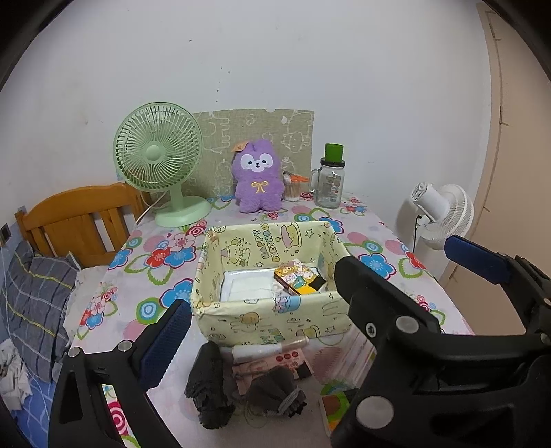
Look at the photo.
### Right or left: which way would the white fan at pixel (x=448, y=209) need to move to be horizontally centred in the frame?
Left

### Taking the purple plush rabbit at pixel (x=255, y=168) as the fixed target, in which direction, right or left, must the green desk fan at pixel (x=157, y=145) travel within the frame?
Right

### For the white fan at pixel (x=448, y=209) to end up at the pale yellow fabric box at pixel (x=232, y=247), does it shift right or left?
Left

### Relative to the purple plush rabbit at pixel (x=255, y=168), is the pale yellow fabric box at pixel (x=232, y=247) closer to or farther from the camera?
Closer

